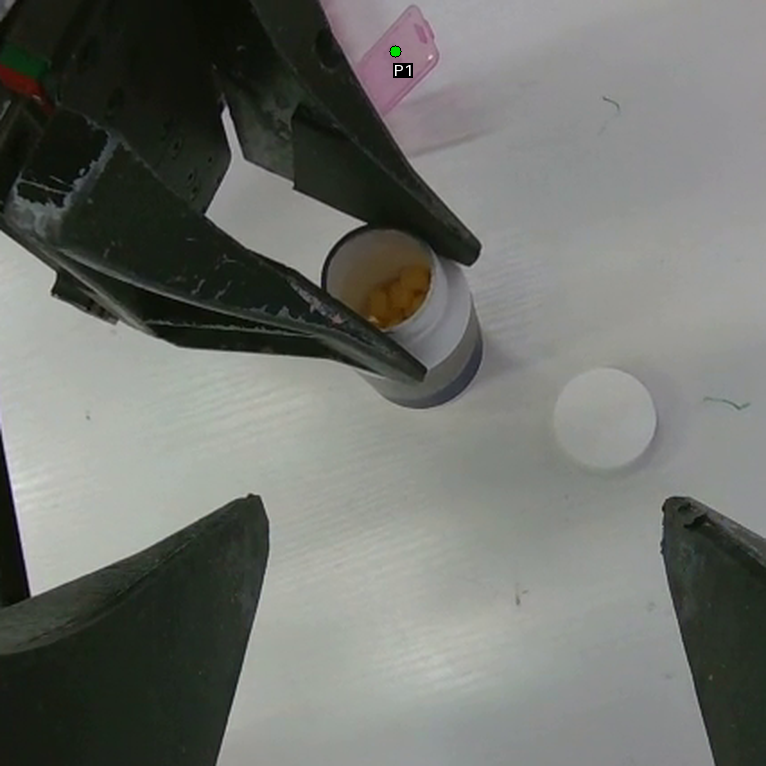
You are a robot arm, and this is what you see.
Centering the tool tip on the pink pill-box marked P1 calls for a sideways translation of 0.028 metres to the left.
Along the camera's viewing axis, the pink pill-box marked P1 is 0.275 metres out.
